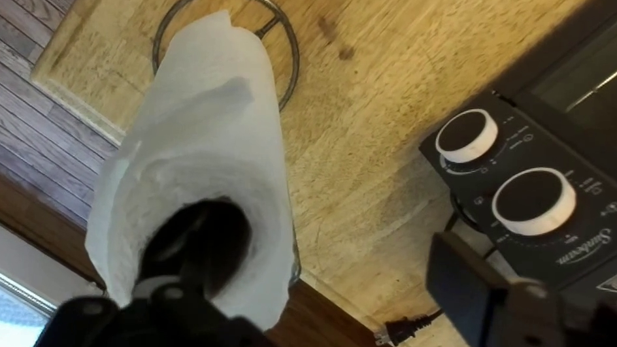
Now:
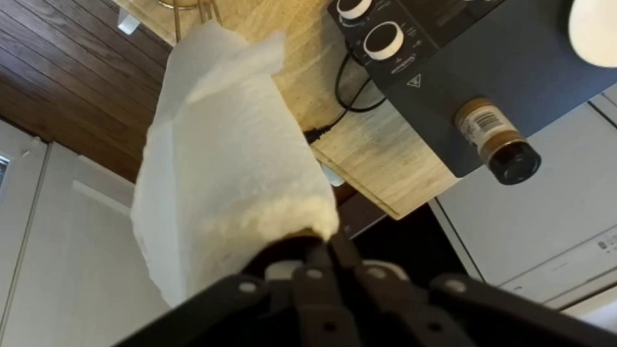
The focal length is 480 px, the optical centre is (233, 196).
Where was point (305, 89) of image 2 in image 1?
[388, 261]
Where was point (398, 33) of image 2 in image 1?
[564, 188]
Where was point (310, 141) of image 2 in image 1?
[400, 337]
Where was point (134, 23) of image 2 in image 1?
hidden
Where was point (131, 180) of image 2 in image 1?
hidden
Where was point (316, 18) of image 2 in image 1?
[401, 162]
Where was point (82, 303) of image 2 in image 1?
out of view
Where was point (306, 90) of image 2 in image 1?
[390, 263]
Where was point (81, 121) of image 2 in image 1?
hidden
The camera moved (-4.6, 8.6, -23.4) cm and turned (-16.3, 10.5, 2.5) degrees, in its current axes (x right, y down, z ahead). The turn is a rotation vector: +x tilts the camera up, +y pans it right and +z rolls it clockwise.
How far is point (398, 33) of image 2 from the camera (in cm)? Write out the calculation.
In image 1: (564, 188)
Lens distortion: small
Corrected for the turn = (564, 188) rotated by (16.3, -10.5, -2.5) degrees = (456, 43)
Shift in x = 456 - 398 = 58 px
Pixels from centre = 456 - 233 = 223 px
Depth = (focal length × move right - pixels from centre × move ahead) / shift = (480 × (-4.6) - 223 × (-23.4)) / 58 = (-2208 - (-5218.2)) / 58 = 3010.2 / 58 = 51.9 cm
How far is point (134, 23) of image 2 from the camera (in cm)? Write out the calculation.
In image 1: hidden, so can't triangulate
Depth ≈ 69.7 cm
